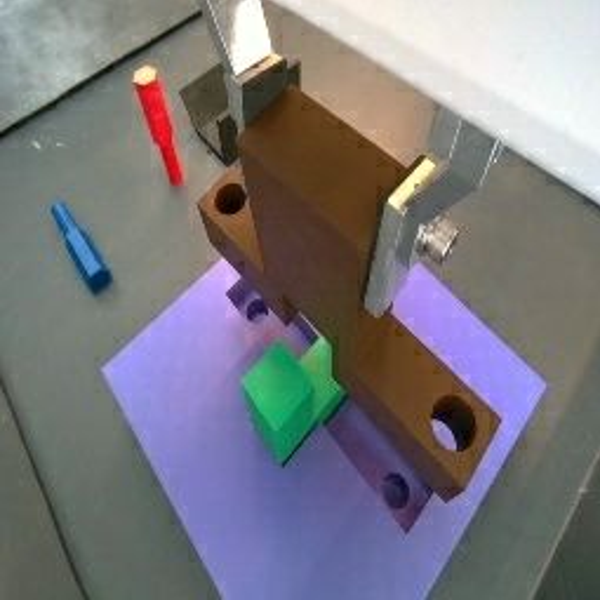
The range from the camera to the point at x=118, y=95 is 490 mm.
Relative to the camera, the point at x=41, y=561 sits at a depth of 248 mm.
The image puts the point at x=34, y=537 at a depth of 254 mm.
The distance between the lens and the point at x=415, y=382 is 187 mm.
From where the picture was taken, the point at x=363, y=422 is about 274 mm away.
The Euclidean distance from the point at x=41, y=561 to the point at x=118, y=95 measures 424 mm.
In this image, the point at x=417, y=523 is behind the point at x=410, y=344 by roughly 30 mm.
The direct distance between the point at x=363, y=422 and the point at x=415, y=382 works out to 94 mm.
